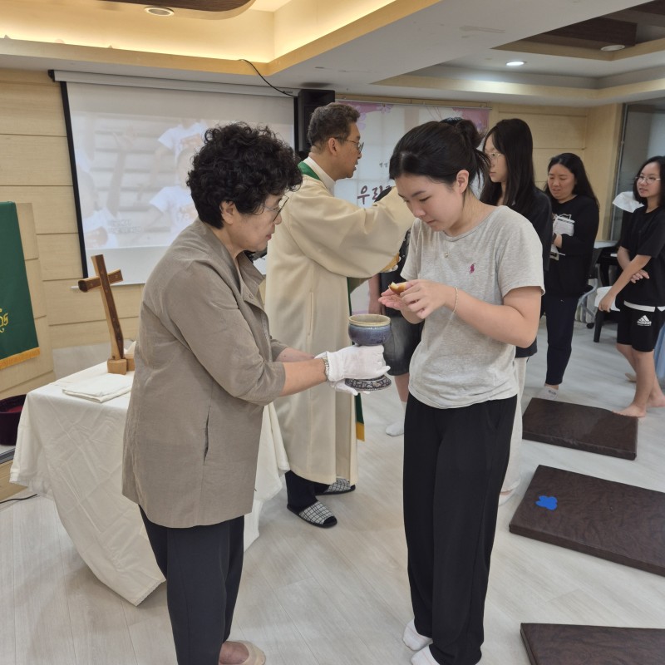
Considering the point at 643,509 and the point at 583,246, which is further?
the point at 583,246

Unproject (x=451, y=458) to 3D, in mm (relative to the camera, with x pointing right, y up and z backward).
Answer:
(290, -306, -1360)

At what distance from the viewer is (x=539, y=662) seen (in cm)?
158

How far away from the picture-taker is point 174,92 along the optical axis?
4297 mm

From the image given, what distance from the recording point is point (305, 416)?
2.23 meters

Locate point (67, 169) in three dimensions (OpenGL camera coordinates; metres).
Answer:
(-1.95, 1.20, -4.12)

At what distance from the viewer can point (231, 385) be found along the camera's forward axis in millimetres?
1116

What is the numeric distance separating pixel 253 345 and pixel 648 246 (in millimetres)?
2846

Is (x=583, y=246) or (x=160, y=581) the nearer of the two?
(x=160, y=581)

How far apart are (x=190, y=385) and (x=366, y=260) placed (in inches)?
41.5

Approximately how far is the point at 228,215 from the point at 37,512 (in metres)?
1.93

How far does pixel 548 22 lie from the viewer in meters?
2.81

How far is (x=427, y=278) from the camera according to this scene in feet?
4.59

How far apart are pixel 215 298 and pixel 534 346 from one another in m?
1.81

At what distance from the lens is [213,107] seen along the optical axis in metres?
4.45

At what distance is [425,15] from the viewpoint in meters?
2.61

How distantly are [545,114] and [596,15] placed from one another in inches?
133

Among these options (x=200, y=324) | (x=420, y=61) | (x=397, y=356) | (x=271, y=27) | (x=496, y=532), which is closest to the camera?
(x=200, y=324)

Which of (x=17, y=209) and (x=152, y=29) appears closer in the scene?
(x=17, y=209)

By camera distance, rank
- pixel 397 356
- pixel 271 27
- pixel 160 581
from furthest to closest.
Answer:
pixel 271 27
pixel 397 356
pixel 160 581

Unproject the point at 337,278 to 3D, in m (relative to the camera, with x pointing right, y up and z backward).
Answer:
(0.02, 0.21, -2.14)

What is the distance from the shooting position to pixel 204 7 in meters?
2.97

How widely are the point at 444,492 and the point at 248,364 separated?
619 mm
